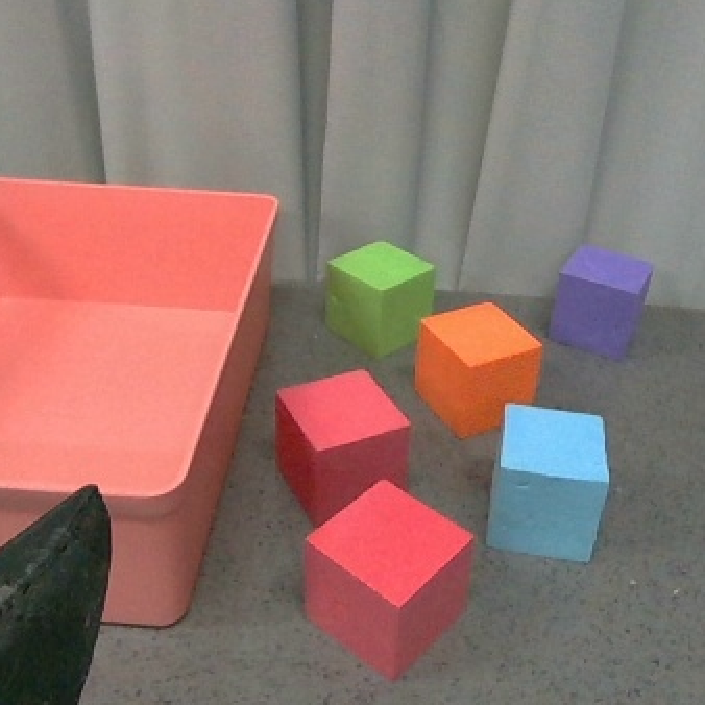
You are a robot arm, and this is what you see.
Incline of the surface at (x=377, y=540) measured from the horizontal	1°
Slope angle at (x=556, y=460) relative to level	4°
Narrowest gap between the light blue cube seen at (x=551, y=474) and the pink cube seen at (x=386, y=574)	50 millimetres
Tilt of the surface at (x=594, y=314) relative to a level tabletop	88°
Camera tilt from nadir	57°
